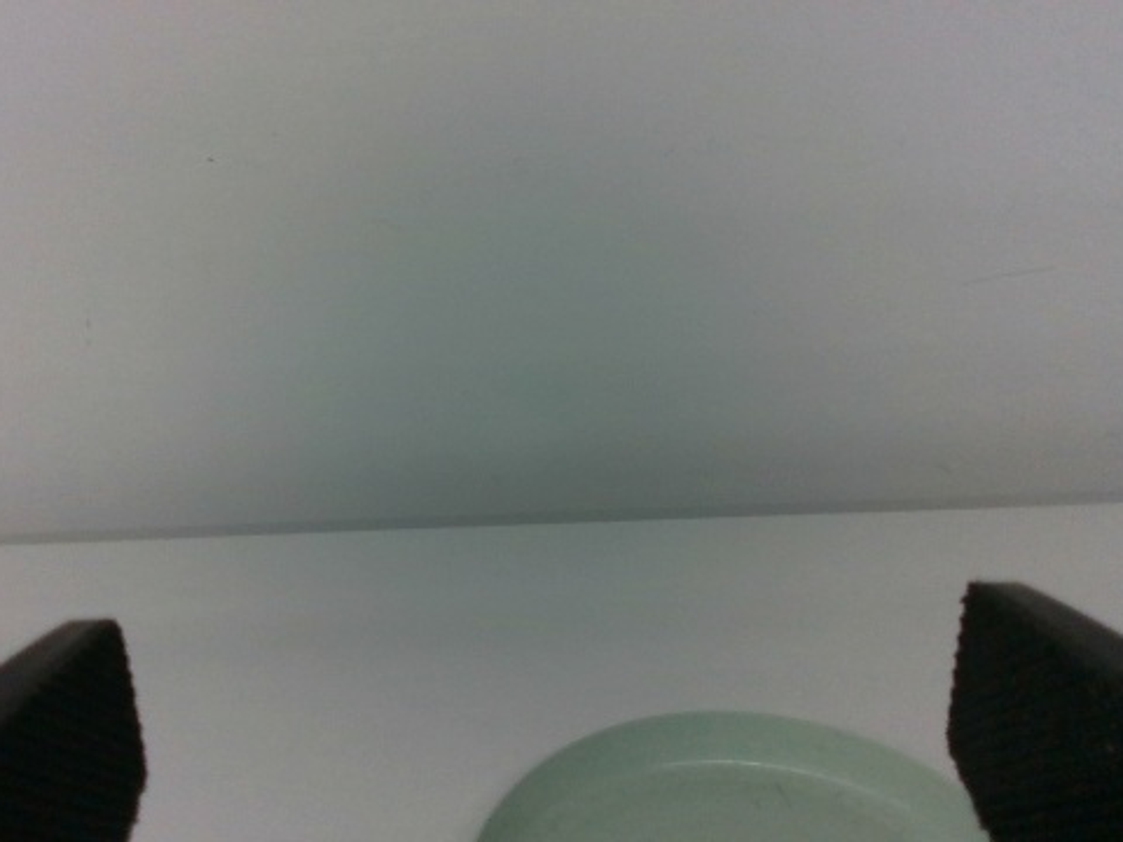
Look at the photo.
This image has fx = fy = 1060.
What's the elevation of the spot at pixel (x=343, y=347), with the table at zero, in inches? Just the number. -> 3.5
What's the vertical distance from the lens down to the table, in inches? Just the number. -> 11.1
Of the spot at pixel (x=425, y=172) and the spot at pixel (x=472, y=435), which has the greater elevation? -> spot at pixel (x=425, y=172)
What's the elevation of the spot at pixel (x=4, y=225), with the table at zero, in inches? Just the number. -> 6.7
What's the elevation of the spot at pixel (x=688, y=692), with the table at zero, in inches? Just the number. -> 0.0
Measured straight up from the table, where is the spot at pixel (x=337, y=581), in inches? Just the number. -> 0.0
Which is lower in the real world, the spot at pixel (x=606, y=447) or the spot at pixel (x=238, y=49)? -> spot at pixel (x=606, y=447)
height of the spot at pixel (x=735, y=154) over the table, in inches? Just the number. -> 7.9
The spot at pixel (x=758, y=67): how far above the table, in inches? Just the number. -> 9.7
